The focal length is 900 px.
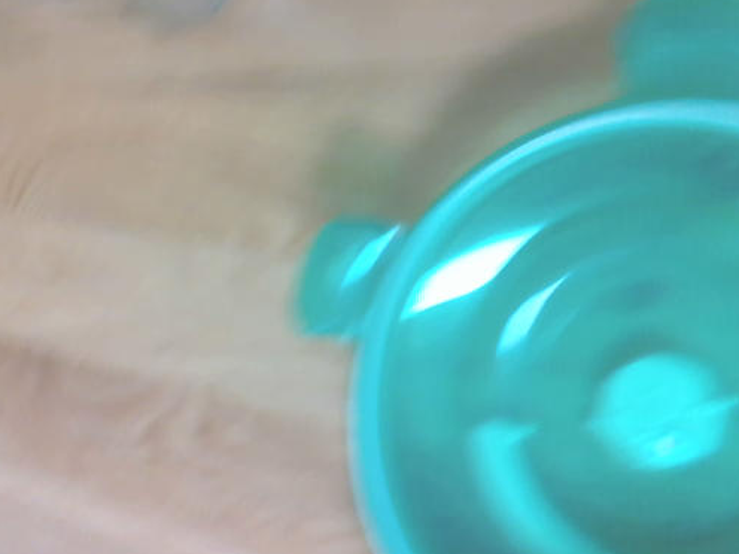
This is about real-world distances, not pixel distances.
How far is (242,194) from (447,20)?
3.60 inches

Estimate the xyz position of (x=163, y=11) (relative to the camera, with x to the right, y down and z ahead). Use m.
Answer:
(-0.073, -0.094, 0.315)

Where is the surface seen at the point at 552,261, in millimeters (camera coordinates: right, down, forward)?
(51, -4, 254)

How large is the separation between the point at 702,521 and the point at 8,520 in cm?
27.5

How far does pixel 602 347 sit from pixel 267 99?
0.135 metres

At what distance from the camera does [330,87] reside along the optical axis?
288 millimetres

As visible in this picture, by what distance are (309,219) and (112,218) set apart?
87 millimetres

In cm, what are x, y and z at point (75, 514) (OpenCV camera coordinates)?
(-11.6, 9.4, 35.9)

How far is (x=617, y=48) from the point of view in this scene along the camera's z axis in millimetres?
246

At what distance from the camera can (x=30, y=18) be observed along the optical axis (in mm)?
349

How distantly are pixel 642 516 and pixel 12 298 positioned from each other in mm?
253

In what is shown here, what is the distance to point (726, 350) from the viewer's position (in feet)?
0.777

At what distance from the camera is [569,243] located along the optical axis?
252 millimetres

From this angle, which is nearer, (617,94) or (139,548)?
(617,94)

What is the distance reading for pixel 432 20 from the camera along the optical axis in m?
0.271

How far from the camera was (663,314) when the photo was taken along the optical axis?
242 millimetres

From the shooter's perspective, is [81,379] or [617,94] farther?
[81,379]

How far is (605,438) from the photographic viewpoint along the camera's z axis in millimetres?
251

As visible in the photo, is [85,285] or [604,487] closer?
[604,487]

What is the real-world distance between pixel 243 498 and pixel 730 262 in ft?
0.589

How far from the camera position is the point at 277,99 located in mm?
298
